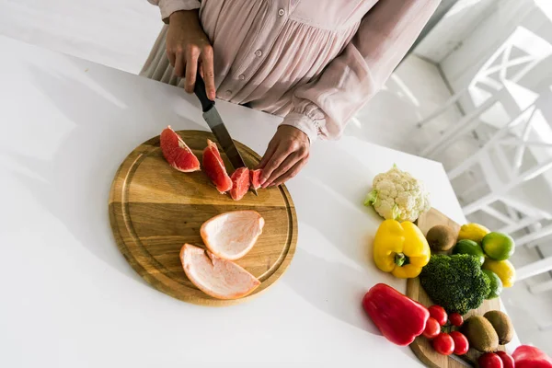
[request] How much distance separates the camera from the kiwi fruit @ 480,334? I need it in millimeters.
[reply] 938 millimeters
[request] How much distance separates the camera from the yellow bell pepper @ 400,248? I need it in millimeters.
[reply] 951 millimeters
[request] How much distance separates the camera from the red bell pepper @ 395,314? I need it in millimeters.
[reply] 881 millimeters
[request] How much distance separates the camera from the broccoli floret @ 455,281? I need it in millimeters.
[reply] 960 millimeters
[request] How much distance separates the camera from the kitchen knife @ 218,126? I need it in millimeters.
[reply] 912 millimeters
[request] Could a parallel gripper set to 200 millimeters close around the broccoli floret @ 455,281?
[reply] yes
